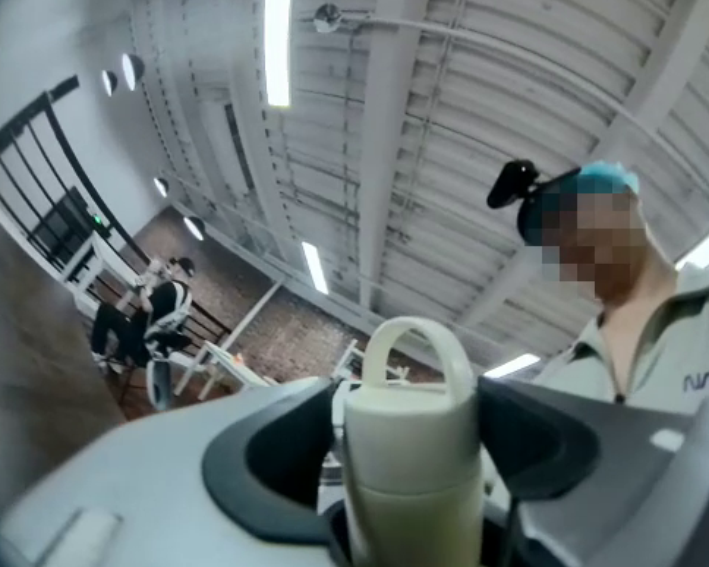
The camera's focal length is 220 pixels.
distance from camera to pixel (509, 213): 1.54 metres
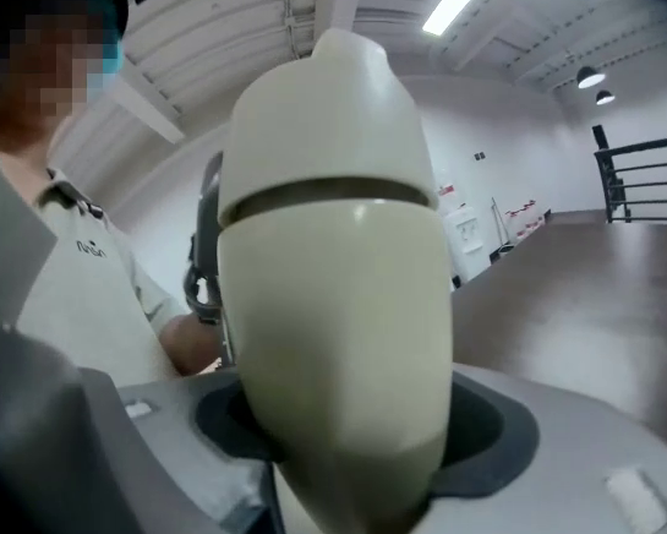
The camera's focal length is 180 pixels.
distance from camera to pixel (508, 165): 1.68 metres
